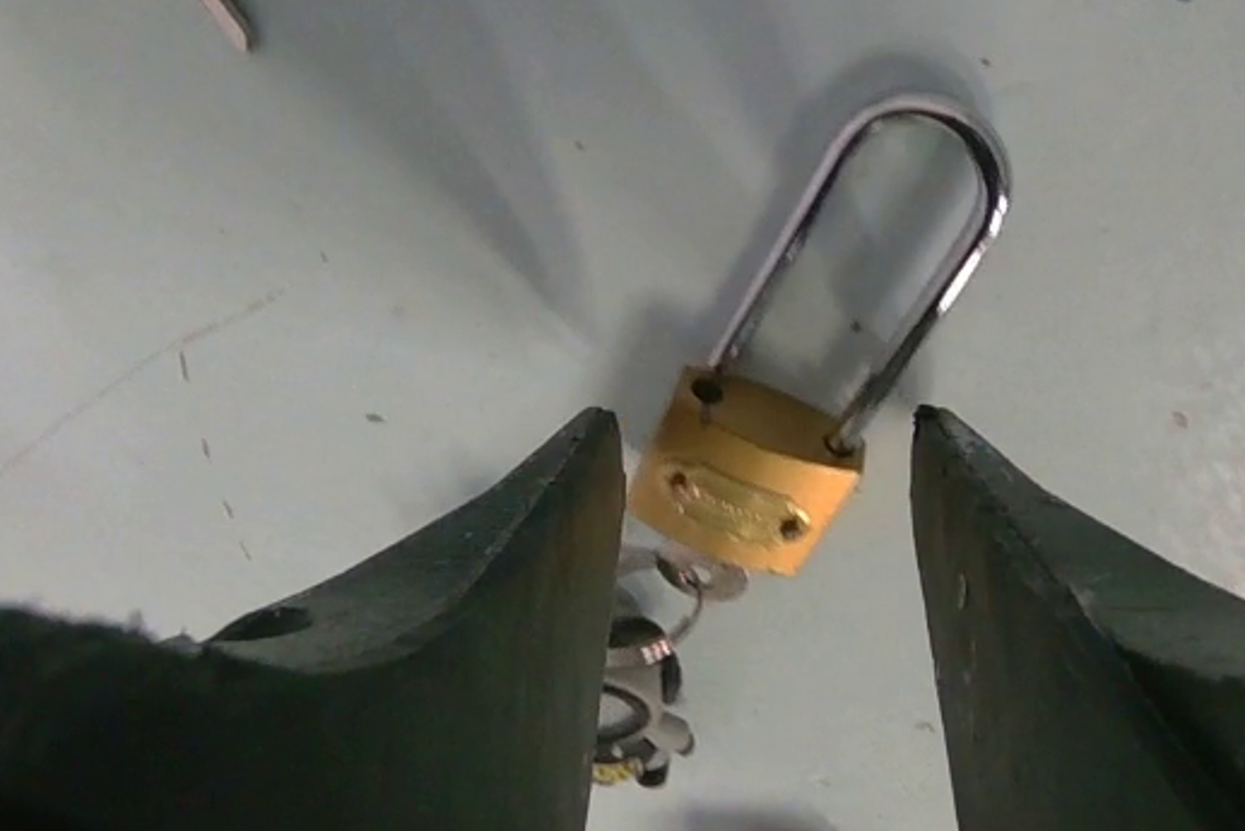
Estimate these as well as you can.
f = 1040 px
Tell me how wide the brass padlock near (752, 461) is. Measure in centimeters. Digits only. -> 2.4
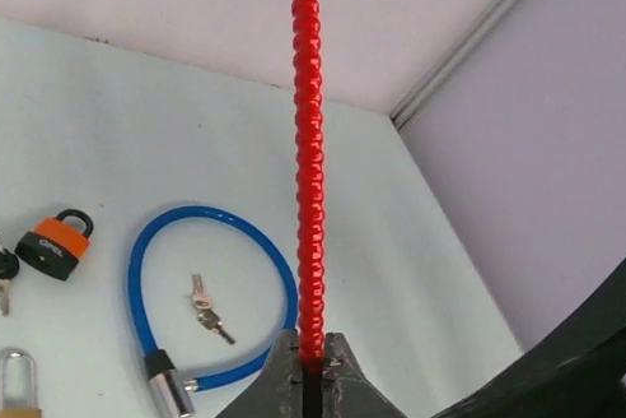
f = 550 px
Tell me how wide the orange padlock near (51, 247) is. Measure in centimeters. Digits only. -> 4.1
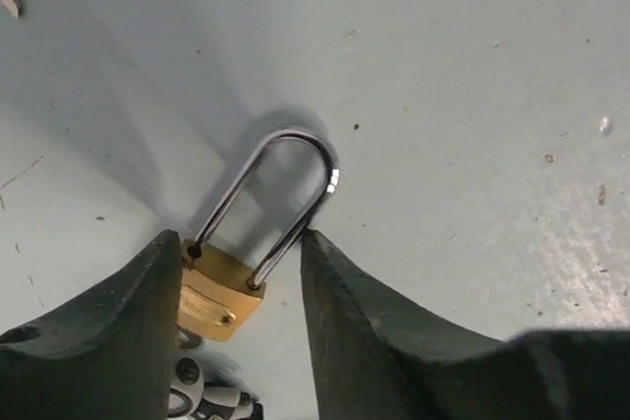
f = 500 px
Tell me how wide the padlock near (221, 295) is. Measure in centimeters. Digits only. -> 2.5
